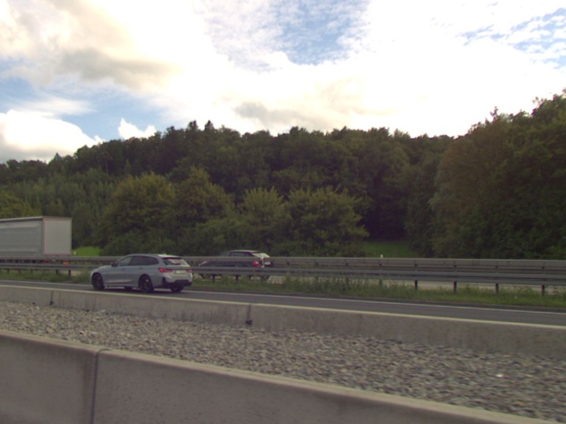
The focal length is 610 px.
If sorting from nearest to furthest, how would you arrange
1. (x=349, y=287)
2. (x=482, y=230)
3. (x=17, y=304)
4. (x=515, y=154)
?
(x=17, y=304) < (x=349, y=287) < (x=515, y=154) < (x=482, y=230)

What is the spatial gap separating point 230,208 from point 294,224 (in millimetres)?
10028

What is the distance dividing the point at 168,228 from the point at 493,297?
39.5 meters

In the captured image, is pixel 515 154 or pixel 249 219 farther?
pixel 249 219

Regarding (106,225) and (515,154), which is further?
(106,225)

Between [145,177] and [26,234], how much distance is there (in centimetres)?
1814

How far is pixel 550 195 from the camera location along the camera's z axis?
115 ft

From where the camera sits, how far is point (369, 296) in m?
21.2

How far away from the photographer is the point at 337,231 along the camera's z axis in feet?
155

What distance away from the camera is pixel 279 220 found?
46.9 m

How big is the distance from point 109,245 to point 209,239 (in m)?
15.7

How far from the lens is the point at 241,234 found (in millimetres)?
47942

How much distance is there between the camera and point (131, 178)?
61.6 meters

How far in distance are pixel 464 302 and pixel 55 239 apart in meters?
32.3

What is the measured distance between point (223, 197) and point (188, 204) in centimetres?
373

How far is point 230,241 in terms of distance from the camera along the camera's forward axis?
4830 centimetres

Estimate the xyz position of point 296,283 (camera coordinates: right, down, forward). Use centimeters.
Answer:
(45, 263, 2326)

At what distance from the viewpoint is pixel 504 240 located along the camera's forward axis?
36.1 meters

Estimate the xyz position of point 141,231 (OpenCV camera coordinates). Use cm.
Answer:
(-1382, 179, 5820)

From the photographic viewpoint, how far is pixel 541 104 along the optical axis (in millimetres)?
36209

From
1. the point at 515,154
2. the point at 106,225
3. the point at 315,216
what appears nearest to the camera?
the point at 515,154

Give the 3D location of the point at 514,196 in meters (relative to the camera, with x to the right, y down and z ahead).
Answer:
(13.11, -0.81, 36.74)

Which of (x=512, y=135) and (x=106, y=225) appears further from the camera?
(x=106, y=225)
